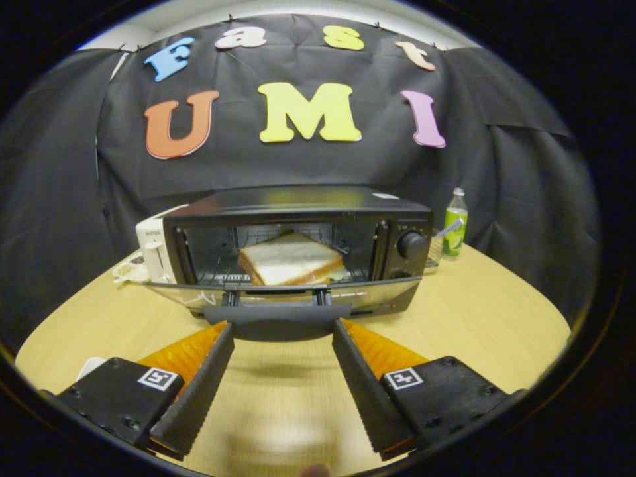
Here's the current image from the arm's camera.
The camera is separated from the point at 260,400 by 15.4 centimetres.
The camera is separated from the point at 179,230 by 21.5 centimetres.
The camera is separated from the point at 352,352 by 10.2 centimetres.
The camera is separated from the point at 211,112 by 56.2 centimetres.
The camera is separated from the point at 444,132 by 67.9 centimetres.
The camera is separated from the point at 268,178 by 63.5 centimetres.
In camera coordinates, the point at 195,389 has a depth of 5.8 centimetres.
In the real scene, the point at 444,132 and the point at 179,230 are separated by 97.8 centimetres, point to point.
